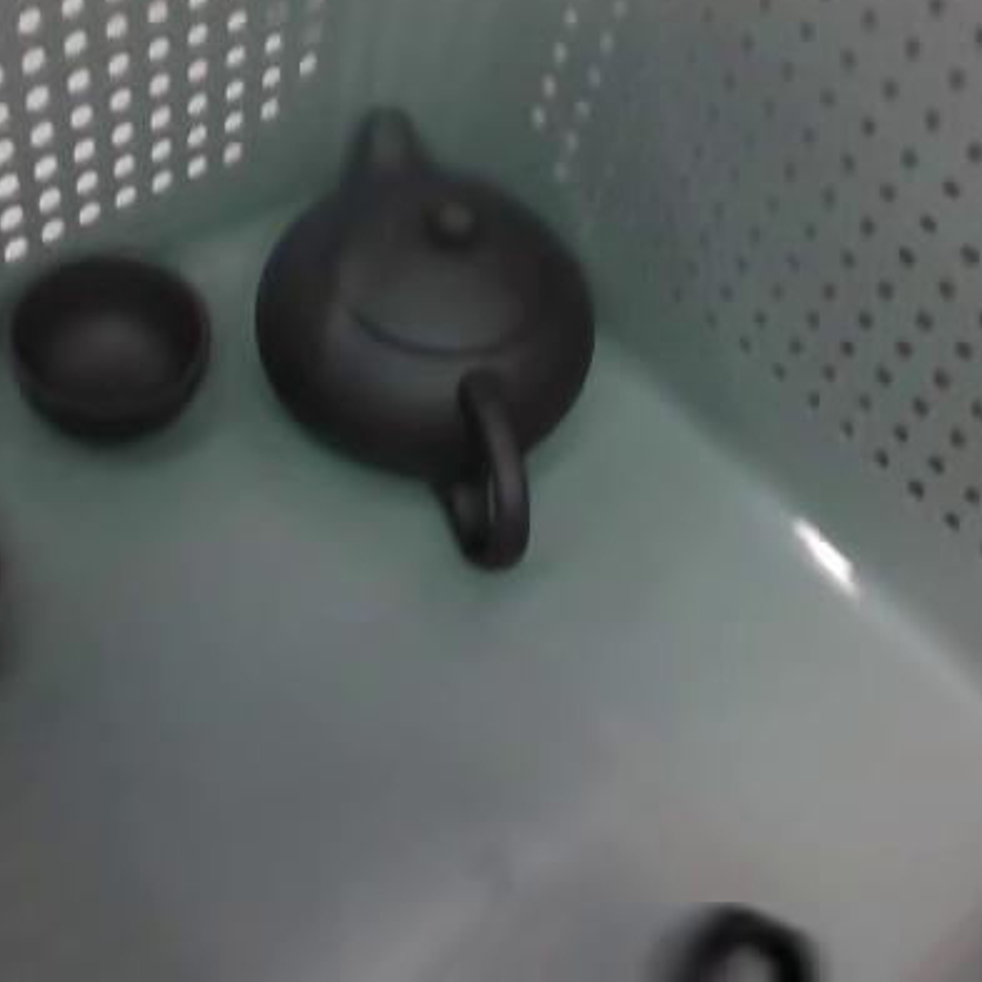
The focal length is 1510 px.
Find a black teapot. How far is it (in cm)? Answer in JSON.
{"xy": [426, 318], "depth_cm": 34.7}
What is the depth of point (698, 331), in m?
0.377
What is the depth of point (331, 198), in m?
0.374
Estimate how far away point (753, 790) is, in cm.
33.4
